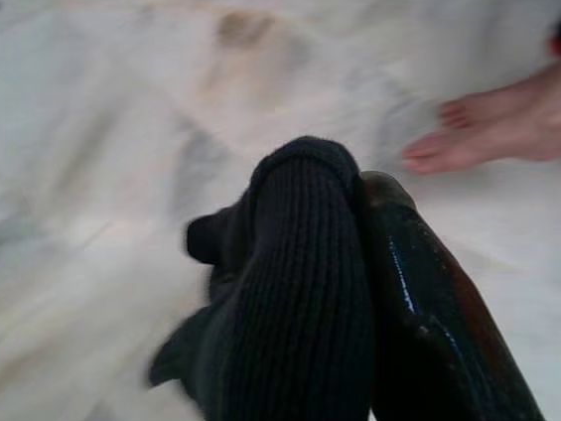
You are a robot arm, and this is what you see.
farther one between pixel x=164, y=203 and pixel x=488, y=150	pixel x=164, y=203
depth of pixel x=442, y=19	32.1 in
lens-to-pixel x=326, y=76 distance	30.8 in
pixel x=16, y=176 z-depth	29.4 in
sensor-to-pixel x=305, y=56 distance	31.2 in
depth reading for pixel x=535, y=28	32.2 in
